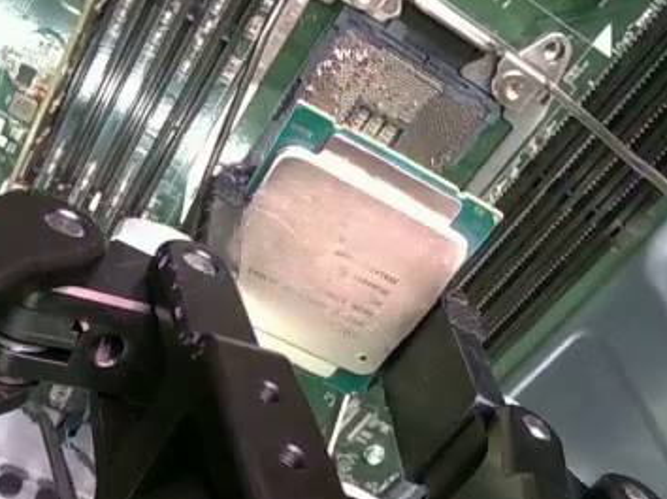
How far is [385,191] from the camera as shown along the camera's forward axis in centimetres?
14.5

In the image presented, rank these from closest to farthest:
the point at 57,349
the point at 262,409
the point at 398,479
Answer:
1. the point at 262,409
2. the point at 57,349
3. the point at 398,479

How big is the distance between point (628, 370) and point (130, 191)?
15.1 centimetres

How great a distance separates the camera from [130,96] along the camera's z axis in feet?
0.657

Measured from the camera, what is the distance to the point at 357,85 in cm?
20.2

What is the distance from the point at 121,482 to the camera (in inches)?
3.84

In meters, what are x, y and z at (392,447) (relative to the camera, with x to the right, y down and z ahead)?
(0.022, 0.074, 0.276)

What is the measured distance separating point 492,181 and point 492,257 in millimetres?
25

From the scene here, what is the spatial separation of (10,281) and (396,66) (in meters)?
0.134

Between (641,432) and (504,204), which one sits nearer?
(641,432)

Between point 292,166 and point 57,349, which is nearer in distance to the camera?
point 57,349

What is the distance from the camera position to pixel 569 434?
0.735 ft

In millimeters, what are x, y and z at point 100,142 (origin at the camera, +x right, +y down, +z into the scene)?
(-65, -30, 206)

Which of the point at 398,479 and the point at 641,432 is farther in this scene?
the point at 398,479

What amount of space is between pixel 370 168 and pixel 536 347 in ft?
0.425

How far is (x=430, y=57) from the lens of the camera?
0.201 meters

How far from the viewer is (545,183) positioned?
0.218m

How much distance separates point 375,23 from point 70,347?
0.125 m

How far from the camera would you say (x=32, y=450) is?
0.948 feet

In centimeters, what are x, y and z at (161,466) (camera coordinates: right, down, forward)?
(-2.2, 2.8, 9.2)

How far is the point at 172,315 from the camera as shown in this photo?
10.2cm

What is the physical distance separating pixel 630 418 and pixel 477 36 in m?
0.110

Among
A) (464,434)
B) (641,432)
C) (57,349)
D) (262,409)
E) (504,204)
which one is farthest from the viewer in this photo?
(504,204)
